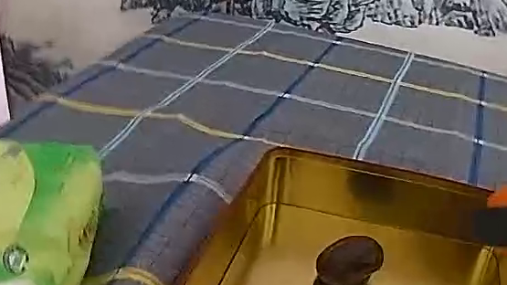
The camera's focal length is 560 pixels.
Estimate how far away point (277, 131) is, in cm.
51.7
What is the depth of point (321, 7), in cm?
86.2
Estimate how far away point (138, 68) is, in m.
0.613
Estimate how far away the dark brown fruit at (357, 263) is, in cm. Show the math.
Physical size ≈ 4.0 cm
Endpoints: (316, 263), (382, 263)
Size in the image = 382 − 316 = 66 px
Depth = focal length × physical size ÷ size in the image = 560 × 4.0 ÷ 66 = 33.9 cm
